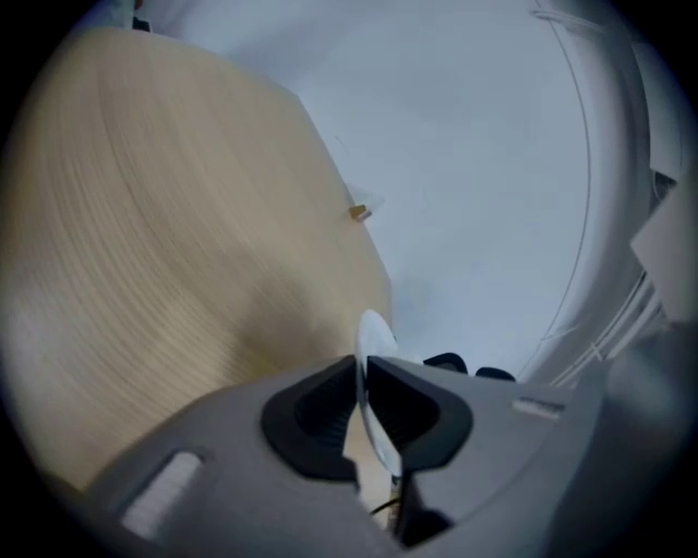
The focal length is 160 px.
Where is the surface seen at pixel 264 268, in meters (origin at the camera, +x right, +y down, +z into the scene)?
(-0.120, -0.013, 0.207)

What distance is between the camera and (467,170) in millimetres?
529

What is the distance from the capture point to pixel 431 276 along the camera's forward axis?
33.62 inches

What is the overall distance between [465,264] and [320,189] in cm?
79.7

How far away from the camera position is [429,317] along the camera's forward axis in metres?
1.047

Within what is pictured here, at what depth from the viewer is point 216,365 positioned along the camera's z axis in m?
0.121

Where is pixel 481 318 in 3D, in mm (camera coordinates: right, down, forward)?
(932, 297, 1001)

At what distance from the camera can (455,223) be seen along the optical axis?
671mm

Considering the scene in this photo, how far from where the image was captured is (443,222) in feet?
2.227

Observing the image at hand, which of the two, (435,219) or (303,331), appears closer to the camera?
(303,331)

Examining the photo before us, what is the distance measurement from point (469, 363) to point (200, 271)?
2105mm

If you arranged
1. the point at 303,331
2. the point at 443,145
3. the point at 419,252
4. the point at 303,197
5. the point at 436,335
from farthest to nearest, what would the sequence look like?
the point at 436,335, the point at 419,252, the point at 443,145, the point at 303,197, the point at 303,331

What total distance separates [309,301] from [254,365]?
13.5cm

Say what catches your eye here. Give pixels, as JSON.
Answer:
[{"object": "thin plate", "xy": [373, 326]}]

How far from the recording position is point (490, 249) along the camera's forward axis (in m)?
0.705

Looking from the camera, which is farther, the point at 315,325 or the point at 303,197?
the point at 303,197

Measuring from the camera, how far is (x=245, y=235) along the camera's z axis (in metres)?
0.191

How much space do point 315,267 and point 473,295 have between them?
1018 mm
